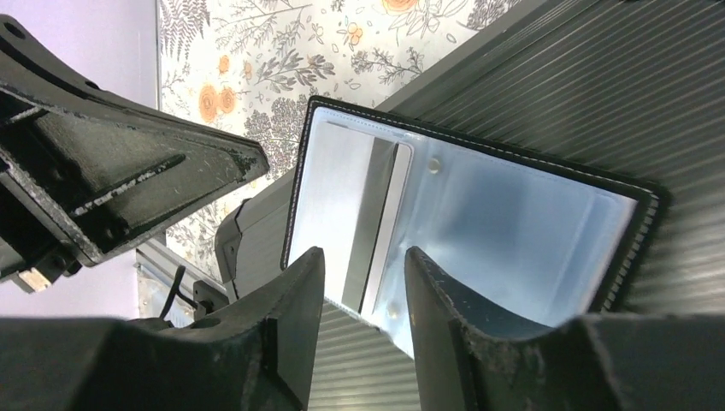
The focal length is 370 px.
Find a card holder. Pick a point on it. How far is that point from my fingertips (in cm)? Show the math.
Where the fingertips would meet: pixel (363, 255), depth ≈ 14.9 cm
Card holder: pixel (532, 223), depth ≈ 12.9 cm
Ahead = object depth − fingertip depth = 12.9 − 14.9 = -2.0 cm
Right of the fingertips ≈ 5.9 cm
Down from the fingertips ≈ -1.4 cm
Distance = √(ahead² + right² + down²) = √((-2.0)² + 5.9² + (-1.4)²) = 6.4 cm
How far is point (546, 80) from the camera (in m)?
0.128
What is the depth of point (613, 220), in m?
0.114
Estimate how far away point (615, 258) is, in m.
0.115
